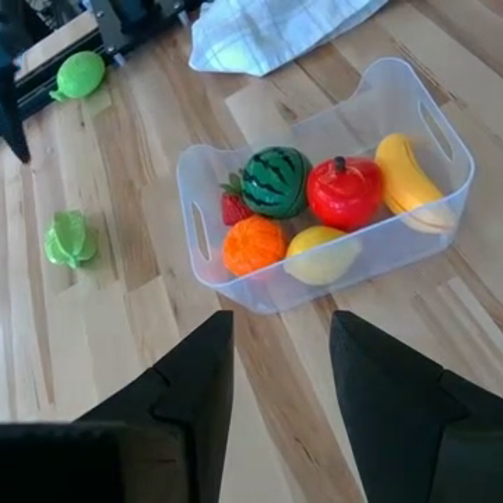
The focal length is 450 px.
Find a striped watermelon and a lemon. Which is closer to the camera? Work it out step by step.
Striped watermelon: pixel (277, 179), depth ≈ 34.3 cm
Lemon: pixel (316, 259), depth ≈ 29.6 cm
Comparison: 29.6 < 34.3
Closer to the camera: lemon
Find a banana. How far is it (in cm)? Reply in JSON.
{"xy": [412, 179], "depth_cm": 32.6}
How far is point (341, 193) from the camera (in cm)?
32.5
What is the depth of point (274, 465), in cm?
31.3
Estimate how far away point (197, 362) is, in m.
0.077
